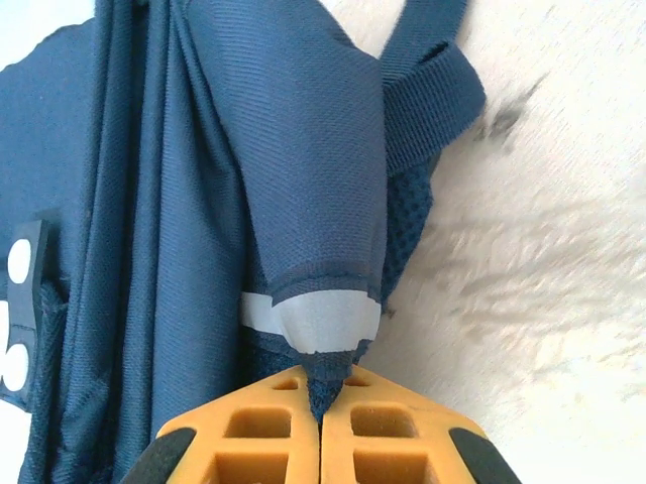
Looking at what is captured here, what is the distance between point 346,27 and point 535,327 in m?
0.14

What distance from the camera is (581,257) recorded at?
0.385 feet

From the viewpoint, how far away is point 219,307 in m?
0.11

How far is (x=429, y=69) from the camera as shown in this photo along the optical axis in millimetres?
108

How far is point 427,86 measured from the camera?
0.11 meters

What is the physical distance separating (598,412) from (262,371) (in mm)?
98

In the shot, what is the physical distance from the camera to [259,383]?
0.08 metres

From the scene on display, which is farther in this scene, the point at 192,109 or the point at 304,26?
the point at 192,109

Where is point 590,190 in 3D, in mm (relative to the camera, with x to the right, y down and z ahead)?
(80, -15, 117)

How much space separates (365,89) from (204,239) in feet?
0.19

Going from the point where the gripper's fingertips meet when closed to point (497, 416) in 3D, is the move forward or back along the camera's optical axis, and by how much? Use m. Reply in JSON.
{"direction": "forward", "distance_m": 0.034}

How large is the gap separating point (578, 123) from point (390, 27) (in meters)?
0.08

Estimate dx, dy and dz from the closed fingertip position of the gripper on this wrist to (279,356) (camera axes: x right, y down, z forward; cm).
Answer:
(-1.3, 0.0, 2.0)

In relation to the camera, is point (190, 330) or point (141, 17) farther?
point (141, 17)

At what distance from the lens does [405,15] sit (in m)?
0.14

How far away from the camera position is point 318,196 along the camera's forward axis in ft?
0.26

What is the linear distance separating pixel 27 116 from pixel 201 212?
0.14 metres

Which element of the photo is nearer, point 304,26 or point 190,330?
point 304,26

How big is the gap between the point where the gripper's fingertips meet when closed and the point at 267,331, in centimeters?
2.6

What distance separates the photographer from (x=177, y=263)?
10.9 centimetres

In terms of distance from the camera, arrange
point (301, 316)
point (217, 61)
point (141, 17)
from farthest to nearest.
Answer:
point (141, 17)
point (217, 61)
point (301, 316)

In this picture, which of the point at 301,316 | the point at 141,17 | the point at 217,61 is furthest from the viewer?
the point at 141,17

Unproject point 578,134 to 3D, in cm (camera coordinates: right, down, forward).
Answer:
(7.8, -3.2, 11.9)

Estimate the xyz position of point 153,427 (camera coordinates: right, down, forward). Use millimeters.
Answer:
(-47, 53, 111)

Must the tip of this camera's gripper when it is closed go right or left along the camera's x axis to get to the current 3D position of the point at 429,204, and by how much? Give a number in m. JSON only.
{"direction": "right", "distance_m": 0.032}

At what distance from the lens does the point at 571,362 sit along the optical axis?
11.8cm

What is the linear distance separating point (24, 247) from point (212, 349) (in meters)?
0.11
